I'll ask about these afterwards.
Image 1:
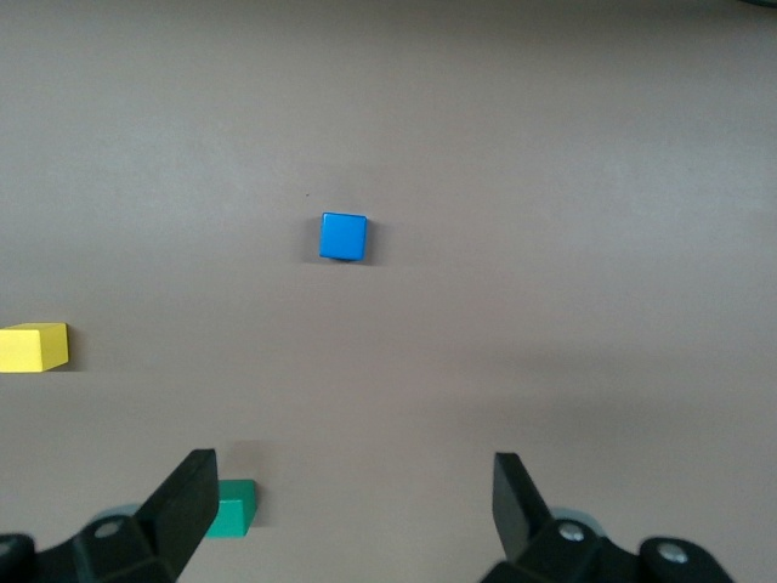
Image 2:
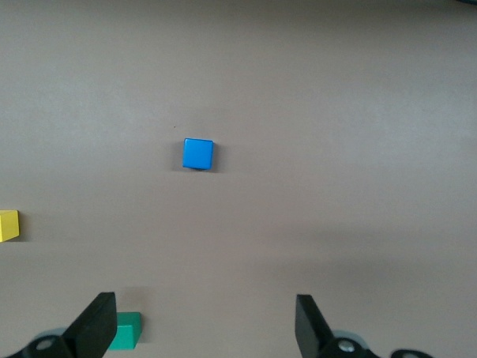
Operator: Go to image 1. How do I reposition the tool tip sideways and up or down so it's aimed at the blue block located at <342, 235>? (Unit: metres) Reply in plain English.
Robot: Shift it 0.040 metres to the left and 0.082 metres up.
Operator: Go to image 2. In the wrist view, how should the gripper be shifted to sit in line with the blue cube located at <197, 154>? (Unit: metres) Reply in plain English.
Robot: You'd go 0.040 metres to the left and 0.080 metres up.
